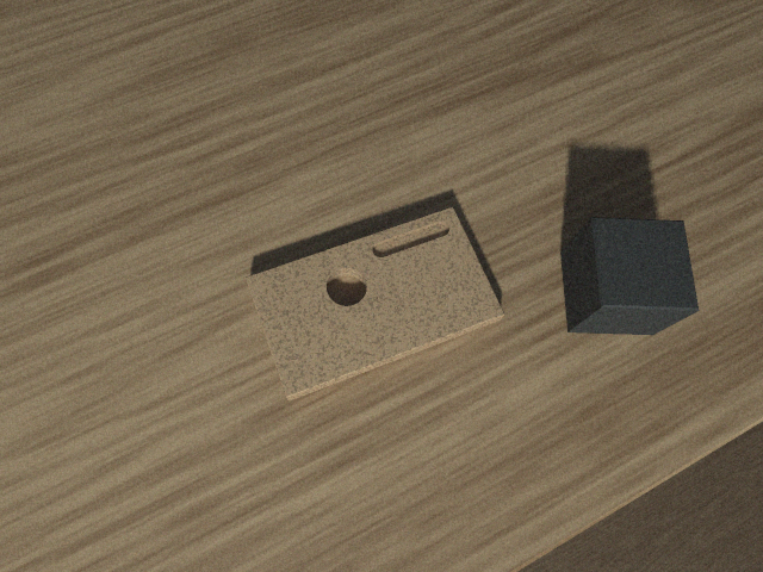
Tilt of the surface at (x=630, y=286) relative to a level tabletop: 0 degrees
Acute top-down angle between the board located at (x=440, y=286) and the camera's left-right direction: 22 degrees
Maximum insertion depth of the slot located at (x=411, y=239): 0.4cm
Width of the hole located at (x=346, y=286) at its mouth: 2.2cm
